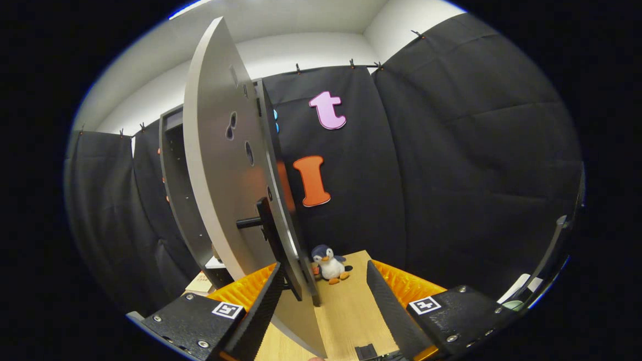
Question: Which is the more faraway one, pixel (430, 226) or pixel (186, 209)?
Answer: Pixel (430, 226).

Question: How far into the scene is pixel (453, 232), counting from the camera?
Answer: 708 millimeters.

Question: Depth estimate for pixel (357, 283), please.
Answer: 649 millimeters.

Question: What is the distance between the camera and pixel (393, 196)?
Answer: 1023 millimeters.

Question: How far away from the viewer does pixel (335, 142) sit?
Answer: 1019 millimeters.

Question: What's the depth to pixel (420, 198)?
Answer: 924 millimeters.

Question: Give me the direct distance from pixel (420, 198) to pixel (430, 226).
Answer: 198 millimeters.

